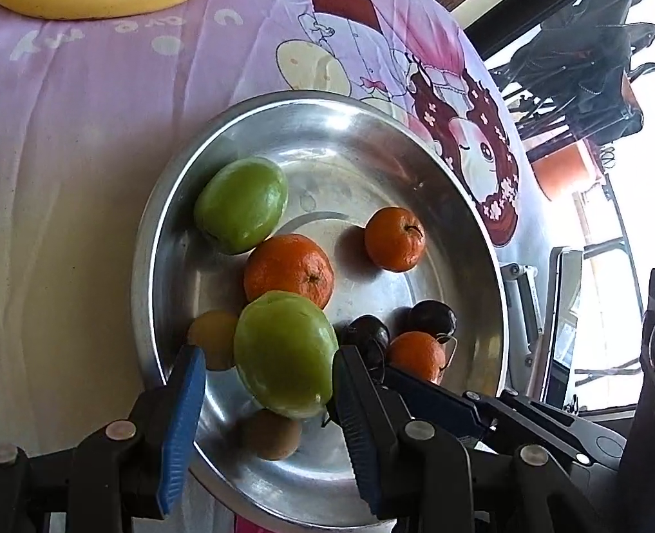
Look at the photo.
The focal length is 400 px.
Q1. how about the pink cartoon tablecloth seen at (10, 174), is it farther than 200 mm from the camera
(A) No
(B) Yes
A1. (A)

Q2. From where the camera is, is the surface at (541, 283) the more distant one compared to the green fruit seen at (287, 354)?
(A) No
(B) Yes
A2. (B)

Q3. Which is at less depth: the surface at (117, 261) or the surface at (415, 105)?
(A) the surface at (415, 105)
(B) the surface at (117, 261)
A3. (B)

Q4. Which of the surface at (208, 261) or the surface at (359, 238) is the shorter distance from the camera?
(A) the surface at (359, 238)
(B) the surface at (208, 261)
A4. (B)

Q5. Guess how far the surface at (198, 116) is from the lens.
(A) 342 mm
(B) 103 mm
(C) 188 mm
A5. (C)

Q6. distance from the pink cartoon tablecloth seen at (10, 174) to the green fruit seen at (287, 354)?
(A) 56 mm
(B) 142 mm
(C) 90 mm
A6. (B)

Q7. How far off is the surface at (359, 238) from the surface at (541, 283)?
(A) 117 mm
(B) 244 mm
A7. (B)

